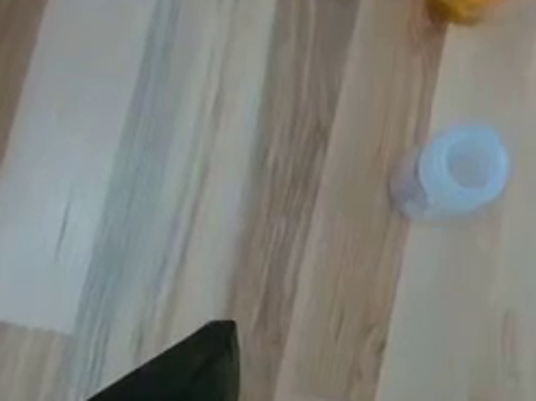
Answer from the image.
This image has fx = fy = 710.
[INFO] the small white bottle at column 449, row 177 measured width: 3.1 cm.
